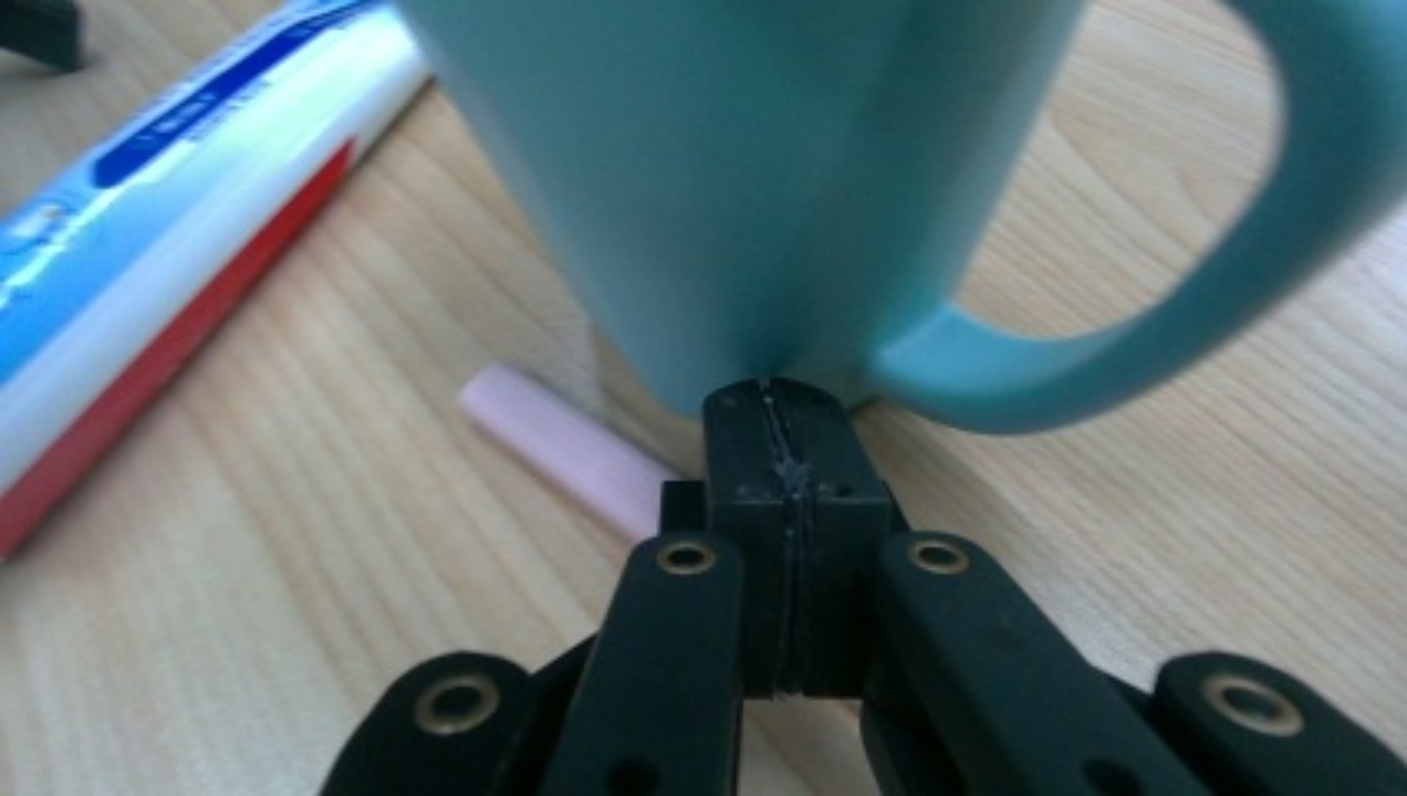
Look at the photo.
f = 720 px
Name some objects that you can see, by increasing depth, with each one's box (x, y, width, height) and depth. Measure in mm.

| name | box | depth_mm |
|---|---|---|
| black plastic part | [876, 531, 329, 265] | 62 |
| black plastic part | [1151, 653, 256, 143] | 63 |
| black plastic part | [541, 534, 202, 262] | 63 |
| light blue mug | [398, 0, 1009, 431] | 71 |
| black plastic part | [704, 378, 192, 318] | 92 |
| pink chalk stick | [458, 365, 219, 176] | 131 |
| toothpaste tube | [0, 0, 428, 557] | 134 |

